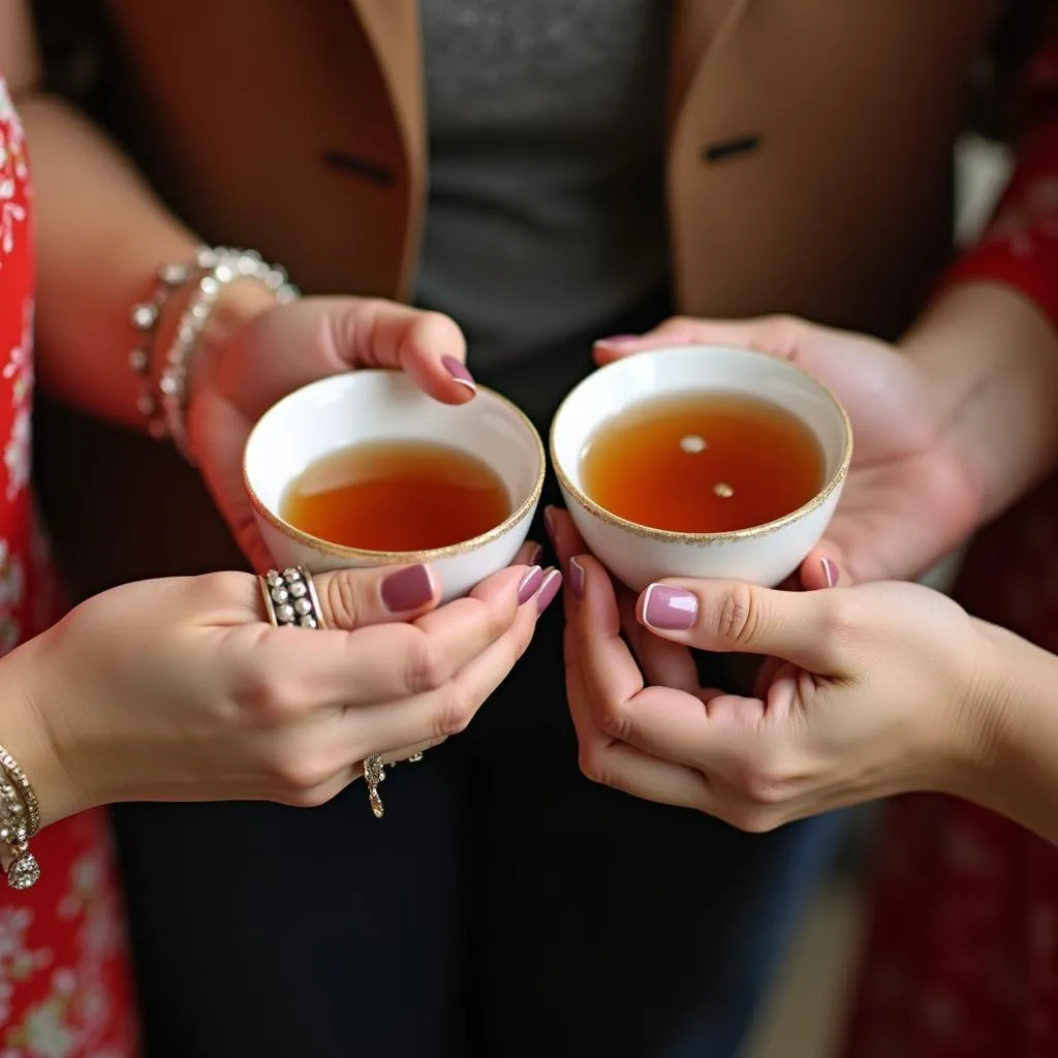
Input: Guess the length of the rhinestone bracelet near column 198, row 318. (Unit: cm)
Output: 6.3 cm.
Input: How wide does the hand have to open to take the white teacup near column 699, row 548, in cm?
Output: 8.1 cm.
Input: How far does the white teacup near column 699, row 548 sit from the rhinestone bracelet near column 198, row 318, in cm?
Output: 19.2 cm.
